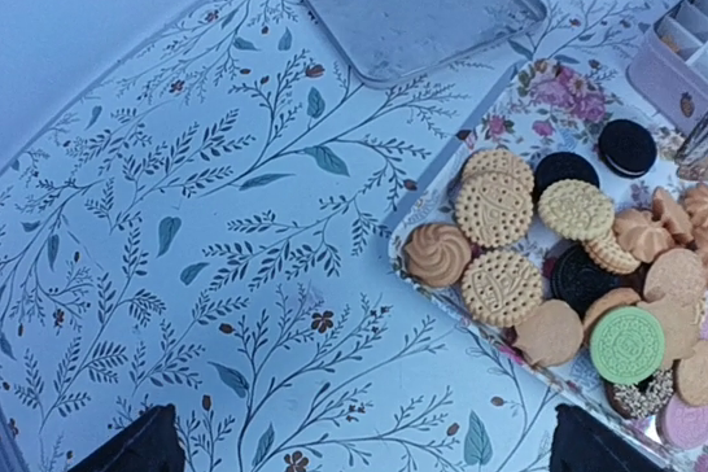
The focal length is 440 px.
If the green cookie at 629,339 gets towed away from the middle of the image, which side goes first, left or right? -> Right
Sharing only one half of the picture, left or right, which half would mostly leave out the green cookie at 629,339? -> Left
